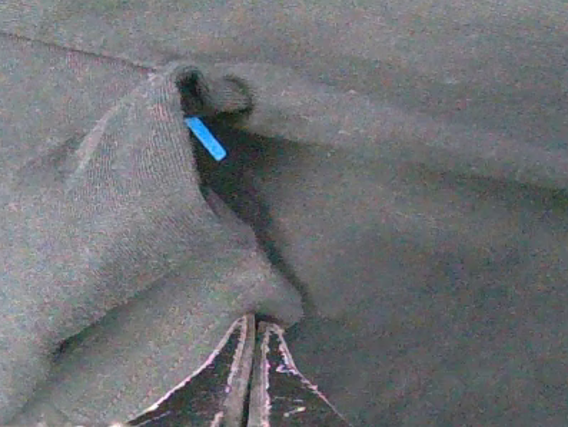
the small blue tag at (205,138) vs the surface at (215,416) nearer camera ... surface at (215,416)
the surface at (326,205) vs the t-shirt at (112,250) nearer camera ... t-shirt at (112,250)
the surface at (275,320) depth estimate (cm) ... 14.6
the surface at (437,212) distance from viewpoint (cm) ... 13.7
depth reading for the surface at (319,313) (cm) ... 14.6
